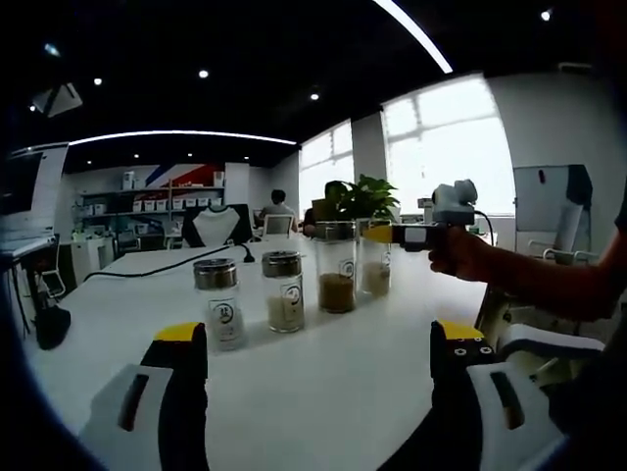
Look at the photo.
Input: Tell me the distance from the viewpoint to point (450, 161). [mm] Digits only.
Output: 2001
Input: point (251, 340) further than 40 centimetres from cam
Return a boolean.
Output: False
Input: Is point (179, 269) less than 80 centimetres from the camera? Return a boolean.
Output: True
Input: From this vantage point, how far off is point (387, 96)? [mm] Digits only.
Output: 2441
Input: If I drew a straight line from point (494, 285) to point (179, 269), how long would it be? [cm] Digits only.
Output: 71.0
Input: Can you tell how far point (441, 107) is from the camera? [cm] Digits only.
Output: 192.5
